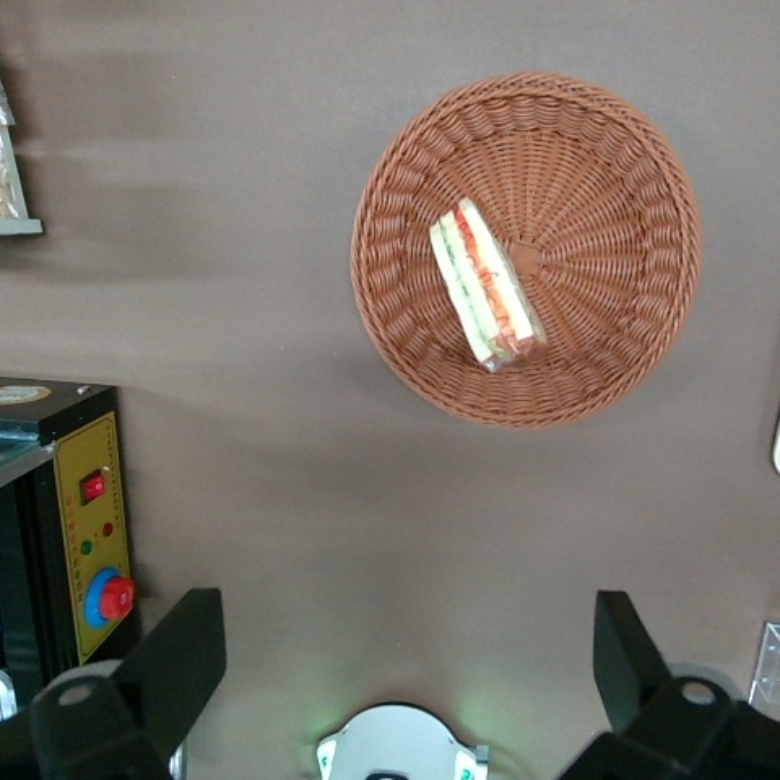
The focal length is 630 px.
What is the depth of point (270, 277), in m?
0.600
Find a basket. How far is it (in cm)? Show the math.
Pixel: (619, 195)
Edge pixels: (524, 73), (524, 426)
Apparent size = 426 - 73 = 353 px
True size ≈ 29.1 cm
Depth = focal length · true size / apparent size = 630 · 29.1 / 353 = 51.9 cm
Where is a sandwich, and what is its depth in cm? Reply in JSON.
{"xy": [485, 288], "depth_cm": 49.9}
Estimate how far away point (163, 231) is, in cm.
59.2
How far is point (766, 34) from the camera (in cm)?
52.4
